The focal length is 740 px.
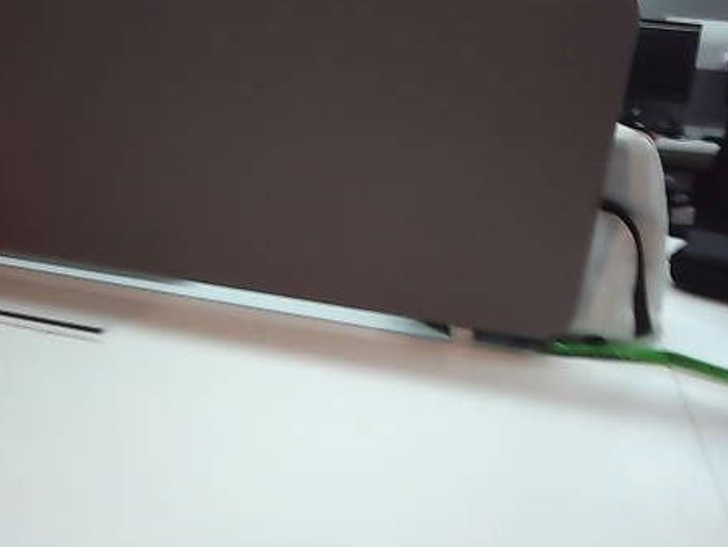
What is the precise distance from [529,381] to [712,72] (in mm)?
3752

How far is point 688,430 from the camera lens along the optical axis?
2.010 feet

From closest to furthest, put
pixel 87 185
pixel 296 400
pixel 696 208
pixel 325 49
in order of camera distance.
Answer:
pixel 296 400, pixel 325 49, pixel 87 185, pixel 696 208

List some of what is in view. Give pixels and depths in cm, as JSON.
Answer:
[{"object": "green strip", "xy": [678, 361], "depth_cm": 74.5}]

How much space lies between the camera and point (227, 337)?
700mm

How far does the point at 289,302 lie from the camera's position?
817 mm

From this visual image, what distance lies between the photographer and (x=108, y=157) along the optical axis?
76.6 cm

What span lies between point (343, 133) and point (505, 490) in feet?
1.20

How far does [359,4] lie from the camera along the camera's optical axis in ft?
2.19

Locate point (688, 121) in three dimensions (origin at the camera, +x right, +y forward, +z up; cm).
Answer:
(165.1, 393.5, 77.2)

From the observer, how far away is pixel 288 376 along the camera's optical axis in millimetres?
631

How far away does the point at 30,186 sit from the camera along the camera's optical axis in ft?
2.62

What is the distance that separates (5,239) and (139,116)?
0.754 feet

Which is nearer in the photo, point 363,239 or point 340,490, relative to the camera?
point 340,490

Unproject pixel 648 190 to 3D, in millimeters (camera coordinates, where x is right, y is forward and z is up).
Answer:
(279, 750, 81)

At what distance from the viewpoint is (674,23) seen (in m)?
3.86

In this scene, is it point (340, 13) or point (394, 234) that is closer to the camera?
point (340, 13)

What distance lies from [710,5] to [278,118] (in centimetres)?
456.1
